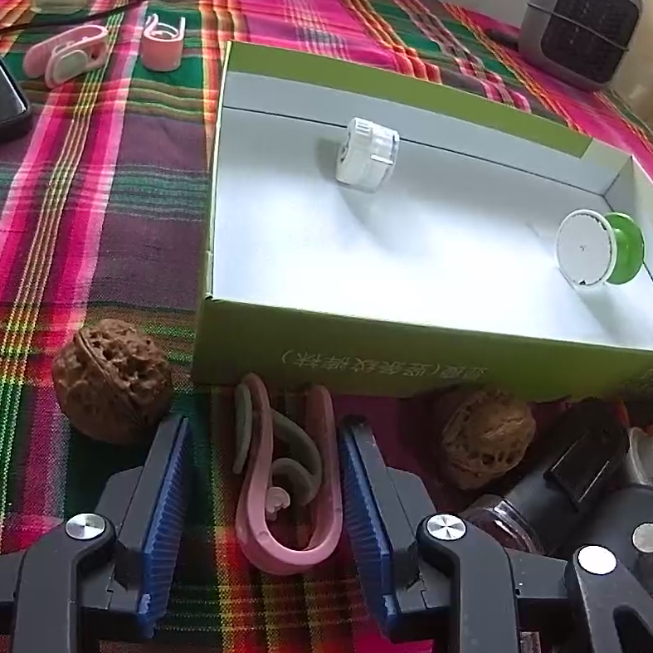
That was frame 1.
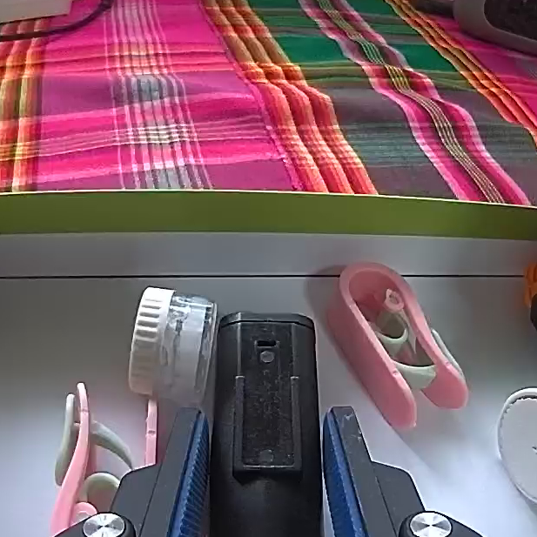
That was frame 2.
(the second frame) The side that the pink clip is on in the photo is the right.
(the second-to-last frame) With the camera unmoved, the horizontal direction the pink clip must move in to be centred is right.
